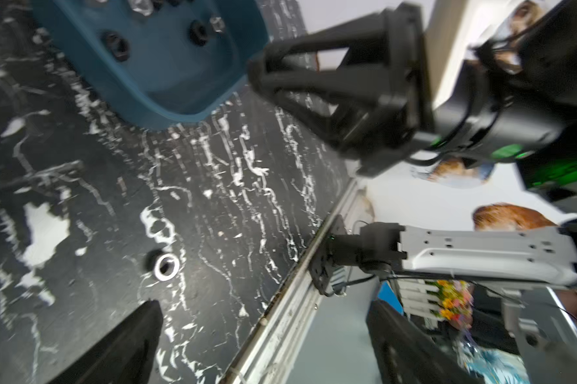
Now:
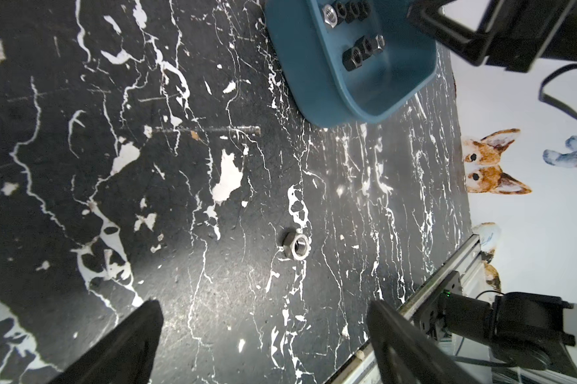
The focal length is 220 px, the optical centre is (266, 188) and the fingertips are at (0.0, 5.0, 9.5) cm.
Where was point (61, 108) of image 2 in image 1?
out of view
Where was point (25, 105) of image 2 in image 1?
out of view
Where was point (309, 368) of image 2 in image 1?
[210, 362]
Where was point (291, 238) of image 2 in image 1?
[154, 262]
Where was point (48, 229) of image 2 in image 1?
out of view
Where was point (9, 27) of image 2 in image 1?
out of view
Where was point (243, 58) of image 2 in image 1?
[26, 84]
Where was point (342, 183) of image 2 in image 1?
[209, 184]
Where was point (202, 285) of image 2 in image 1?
[43, 361]
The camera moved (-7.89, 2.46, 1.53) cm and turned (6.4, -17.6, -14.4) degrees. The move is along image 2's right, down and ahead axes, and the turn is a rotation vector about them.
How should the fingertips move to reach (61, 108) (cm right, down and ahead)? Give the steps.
Same point in image 1: out of view, so can't triangulate
Depth ≈ 12.8 cm
Right of the camera ≈ -12.0 cm
Down from the camera ≈ -4.4 cm
Offset = (right, down, depth) - fingertips = (-12.0, -4.4, 12.8) - (0.0, 5.0, 9.5) = (-12.0, -9.4, 3.3) cm
Between the fingers? no
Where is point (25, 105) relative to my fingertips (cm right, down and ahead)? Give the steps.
Same point in image 1: out of view, so can't triangulate
Depth ≈ 11.9 cm
Right of the camera ≈ -13.1 cm
Down from the camera ≈ -4.2 cm
Offset = (right, down, depth) - fingertips = (-13.1, -4.2, 11.9) - (0.0, 5.0, 9.5) = (-13.1, -9.2, 2.4) cm
Between the fingers? no
